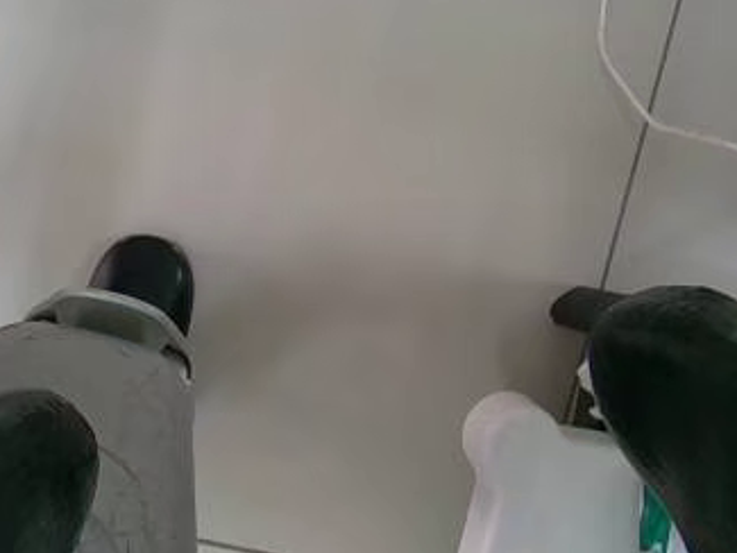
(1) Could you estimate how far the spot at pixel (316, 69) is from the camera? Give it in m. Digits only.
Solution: 0.61
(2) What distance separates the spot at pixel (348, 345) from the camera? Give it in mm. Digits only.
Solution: 622
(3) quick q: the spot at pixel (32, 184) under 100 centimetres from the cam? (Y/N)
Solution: Y
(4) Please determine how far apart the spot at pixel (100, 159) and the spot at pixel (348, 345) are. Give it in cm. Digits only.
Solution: 20
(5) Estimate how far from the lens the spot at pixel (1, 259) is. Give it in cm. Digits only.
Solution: 58
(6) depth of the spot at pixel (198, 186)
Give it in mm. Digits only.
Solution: 599
